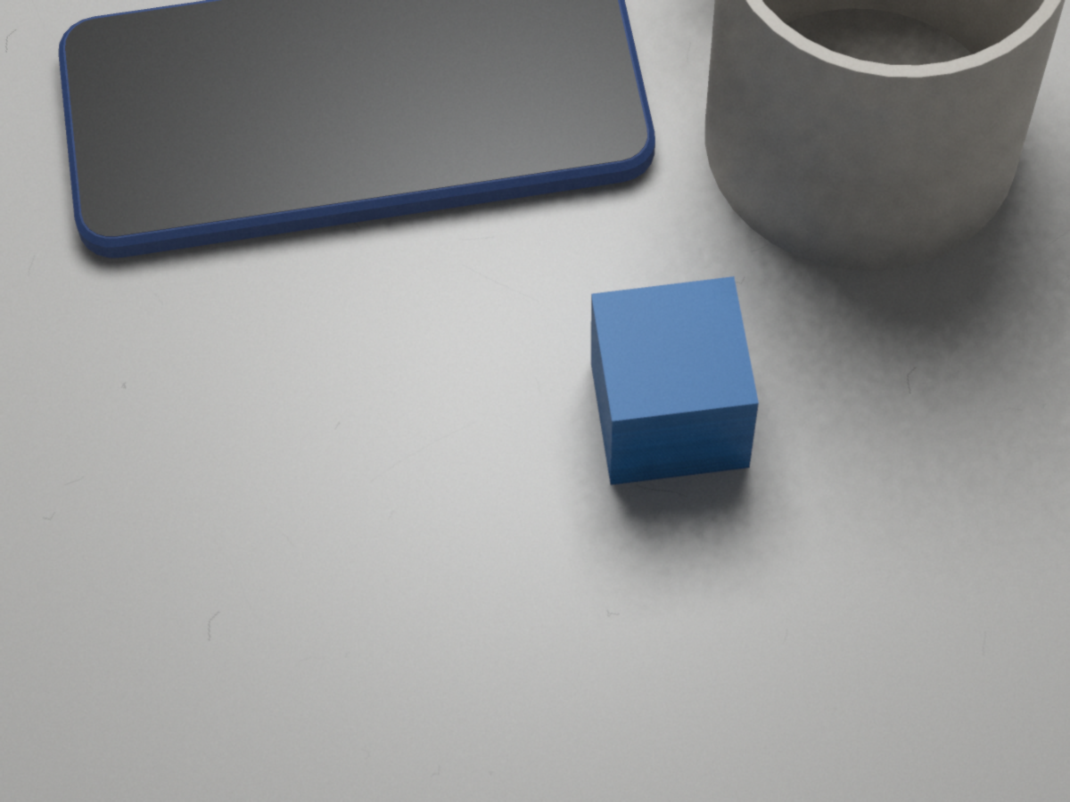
**From where this photo was taken, how far away is the block near x=672, y=380 (centimeters)?**
55

**From where this photo was taken, how far away is the phone near x=340, y=113 (centimeters)?**
61

**From where this photo was taken, how far away is the spot at pixel x=1033, y=562 (centimeters)?**
56

**From where this photo was taken, how far away is the spot at pixel x=748, y=200 (centimeters)?**
60

**From where this photo was taken, how far away is the spot at pixel x=103, y=331 (centimeters)?**
60

**From where this photo was taken, how far away is the spot at pixel x=206, y=428 (centimeters)?**
58

